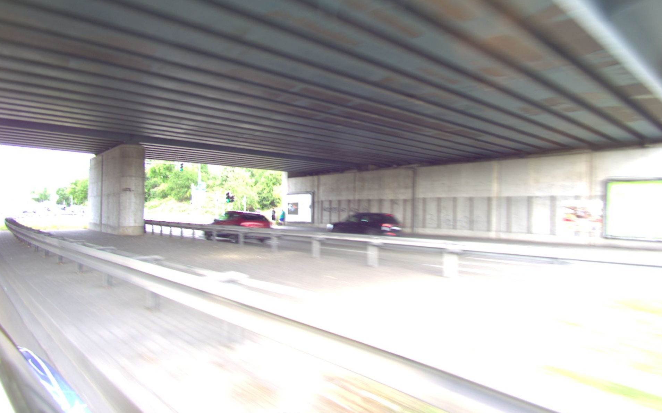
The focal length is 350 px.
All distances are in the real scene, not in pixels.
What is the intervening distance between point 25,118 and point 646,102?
24.8 m

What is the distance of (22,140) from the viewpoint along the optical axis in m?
19.7

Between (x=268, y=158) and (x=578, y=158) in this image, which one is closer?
(x=578, y=158)

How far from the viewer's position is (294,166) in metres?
28.7

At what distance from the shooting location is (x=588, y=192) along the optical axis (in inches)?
677

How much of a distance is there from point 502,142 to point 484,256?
12168 millimetres

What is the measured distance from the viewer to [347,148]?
779 inches

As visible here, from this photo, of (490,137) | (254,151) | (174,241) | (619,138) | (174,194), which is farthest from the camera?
(174,194)

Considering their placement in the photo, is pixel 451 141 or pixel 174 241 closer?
pixel 174 241

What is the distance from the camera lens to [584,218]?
17.2 meters

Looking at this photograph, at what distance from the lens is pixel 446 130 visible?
16.2 metres

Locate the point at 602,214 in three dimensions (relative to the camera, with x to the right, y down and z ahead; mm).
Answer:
(12956, 362, 16757)

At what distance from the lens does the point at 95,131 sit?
17.8 m

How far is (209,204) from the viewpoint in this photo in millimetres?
77890

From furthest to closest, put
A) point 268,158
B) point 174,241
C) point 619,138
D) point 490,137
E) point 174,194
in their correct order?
1. point 174,194
2. point 268,158
3. point 619,138
4. point 490,137
5. point 174,241

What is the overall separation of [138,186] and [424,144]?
50.3 ft

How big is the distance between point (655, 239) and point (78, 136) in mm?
28041

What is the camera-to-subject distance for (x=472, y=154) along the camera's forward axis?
2092 cm

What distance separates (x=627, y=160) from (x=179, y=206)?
75650mm

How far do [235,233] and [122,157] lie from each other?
29.8 feet

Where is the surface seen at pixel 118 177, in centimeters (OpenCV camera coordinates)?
(-1123, -150, 1809)

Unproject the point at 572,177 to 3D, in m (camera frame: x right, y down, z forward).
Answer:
(12.14, -1.40, 17.62)

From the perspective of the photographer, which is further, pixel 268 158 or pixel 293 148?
pixel 268 158
